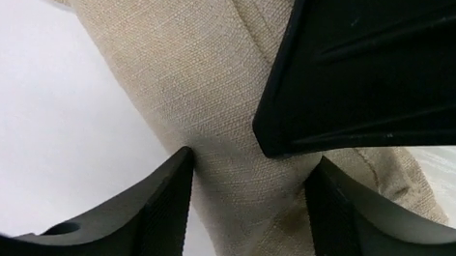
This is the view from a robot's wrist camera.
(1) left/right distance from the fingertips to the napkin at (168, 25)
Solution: 0.029 metres to the left.
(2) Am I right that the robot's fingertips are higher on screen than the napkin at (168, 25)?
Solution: No.
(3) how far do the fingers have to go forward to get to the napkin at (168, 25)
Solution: 0.036 metres.
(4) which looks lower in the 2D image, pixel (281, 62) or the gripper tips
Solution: The gripper tips.
